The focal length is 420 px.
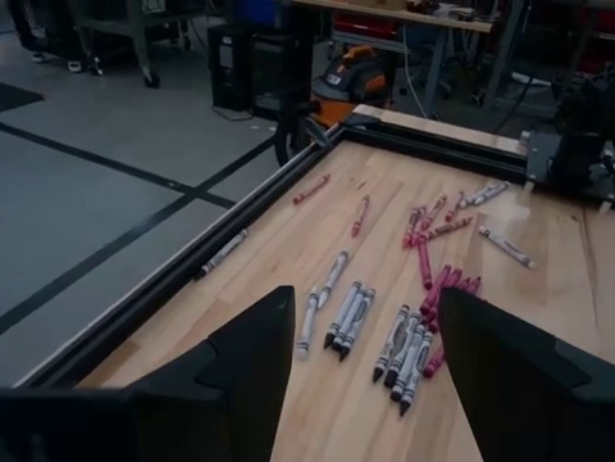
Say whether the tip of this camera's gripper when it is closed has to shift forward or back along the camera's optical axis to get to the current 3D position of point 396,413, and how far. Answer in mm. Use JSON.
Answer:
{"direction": "forward", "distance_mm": 205}

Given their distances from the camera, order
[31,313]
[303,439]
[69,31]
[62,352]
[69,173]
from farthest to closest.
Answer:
[69,31] → [69,173] → [31,313] → [62,352] → [303,439]

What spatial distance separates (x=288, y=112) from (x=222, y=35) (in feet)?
3.353

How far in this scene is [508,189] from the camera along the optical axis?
1.991 feet

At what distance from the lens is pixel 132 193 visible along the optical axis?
84.21 inches

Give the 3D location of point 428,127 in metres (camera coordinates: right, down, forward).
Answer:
(0.227, -0.193, 0.762)

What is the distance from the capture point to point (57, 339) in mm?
1395

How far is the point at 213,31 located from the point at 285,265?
286.4cm

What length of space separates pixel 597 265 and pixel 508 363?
503 millimetres

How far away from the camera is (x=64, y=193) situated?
6.936 ft

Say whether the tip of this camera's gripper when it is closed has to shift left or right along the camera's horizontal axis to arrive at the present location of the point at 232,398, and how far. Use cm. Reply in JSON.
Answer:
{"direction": "left", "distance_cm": 2.8}

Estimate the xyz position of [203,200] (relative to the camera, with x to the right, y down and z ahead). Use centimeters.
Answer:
(-51.1, -14.9, 209.5)

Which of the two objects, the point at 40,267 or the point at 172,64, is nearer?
the point at 40,267

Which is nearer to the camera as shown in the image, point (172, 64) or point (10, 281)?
point (10, 281)

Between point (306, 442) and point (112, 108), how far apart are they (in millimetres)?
3220

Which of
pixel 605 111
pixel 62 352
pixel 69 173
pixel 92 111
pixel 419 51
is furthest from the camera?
pixel 419 51

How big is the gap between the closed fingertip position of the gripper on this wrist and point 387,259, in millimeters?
363

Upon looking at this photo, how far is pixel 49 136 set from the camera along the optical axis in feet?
8.566

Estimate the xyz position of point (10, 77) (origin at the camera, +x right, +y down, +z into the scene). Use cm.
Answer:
(-232.5, -120.5, 342.3)

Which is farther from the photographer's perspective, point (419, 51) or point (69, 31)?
point (69, 31)

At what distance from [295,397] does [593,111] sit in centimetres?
51.2

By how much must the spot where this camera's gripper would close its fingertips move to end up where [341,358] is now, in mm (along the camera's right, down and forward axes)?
(11, 88, 243)

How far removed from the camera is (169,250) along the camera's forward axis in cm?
177.8

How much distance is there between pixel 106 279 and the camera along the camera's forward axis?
1630mm

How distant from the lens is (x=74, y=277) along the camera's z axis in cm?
163.3

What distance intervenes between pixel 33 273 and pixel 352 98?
1.596m

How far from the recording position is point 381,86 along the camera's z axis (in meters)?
2.225
